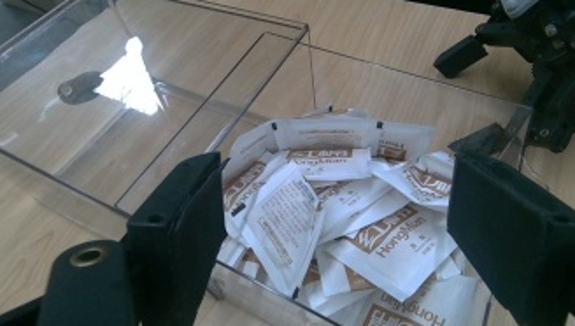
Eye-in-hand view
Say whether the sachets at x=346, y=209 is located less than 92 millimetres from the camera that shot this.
no
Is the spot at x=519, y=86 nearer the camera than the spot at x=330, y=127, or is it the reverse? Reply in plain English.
The spot at x=330, y=127 is the nearer one.
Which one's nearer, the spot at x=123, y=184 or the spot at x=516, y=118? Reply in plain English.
The spot at x=516, y=118 is closer.
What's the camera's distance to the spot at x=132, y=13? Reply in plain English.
Estimated at 309 millimetres.
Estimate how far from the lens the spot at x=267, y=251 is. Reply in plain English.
Roughly 206 millimetres.
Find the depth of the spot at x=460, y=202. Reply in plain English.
The depth is 101 millimetres.
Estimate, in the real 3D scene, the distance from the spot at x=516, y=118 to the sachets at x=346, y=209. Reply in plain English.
Just about 105 millimetres.
